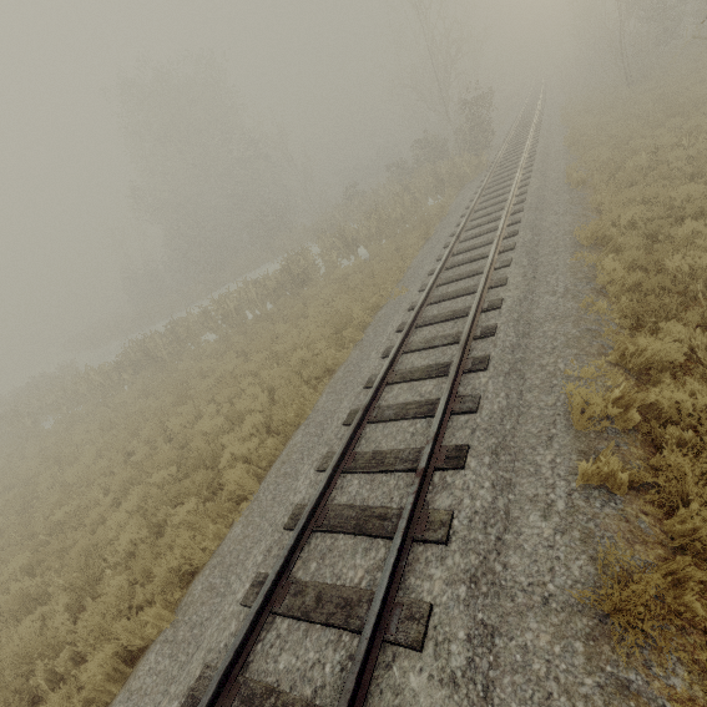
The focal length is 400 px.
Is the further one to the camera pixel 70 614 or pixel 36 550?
pixel 36 550

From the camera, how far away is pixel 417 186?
22866 millimetres

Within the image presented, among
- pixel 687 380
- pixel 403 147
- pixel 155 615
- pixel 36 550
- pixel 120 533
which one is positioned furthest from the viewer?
pixel 403 147

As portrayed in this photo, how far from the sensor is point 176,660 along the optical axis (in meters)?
5.04

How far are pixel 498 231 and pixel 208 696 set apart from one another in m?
11.5

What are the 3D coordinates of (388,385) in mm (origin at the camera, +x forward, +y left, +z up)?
(7680, -688, -619)

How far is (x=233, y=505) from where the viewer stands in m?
7.64

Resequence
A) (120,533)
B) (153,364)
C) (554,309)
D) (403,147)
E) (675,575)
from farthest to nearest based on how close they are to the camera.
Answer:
(403,147), (153,364), (120,533), (554,309), (675,575)

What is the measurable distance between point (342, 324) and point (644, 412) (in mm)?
8523

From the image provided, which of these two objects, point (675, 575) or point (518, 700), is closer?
point (518, 700)

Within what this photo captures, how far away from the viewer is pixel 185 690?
14.7 feet

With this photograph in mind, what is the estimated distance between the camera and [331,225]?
3145 centimetres

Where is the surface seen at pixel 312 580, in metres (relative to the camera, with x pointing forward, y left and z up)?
(4.84, 0.48, -2.72)

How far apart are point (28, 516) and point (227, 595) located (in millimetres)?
10125

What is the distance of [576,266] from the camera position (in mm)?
8433

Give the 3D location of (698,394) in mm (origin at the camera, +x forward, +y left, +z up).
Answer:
(4407, -3932, -465)

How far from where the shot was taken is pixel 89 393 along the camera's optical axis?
21.2 m

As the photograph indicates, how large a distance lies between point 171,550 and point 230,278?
106 feet

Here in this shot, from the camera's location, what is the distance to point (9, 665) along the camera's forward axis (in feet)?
21.6

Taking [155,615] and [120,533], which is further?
[120,533]

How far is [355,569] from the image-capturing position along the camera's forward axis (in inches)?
184
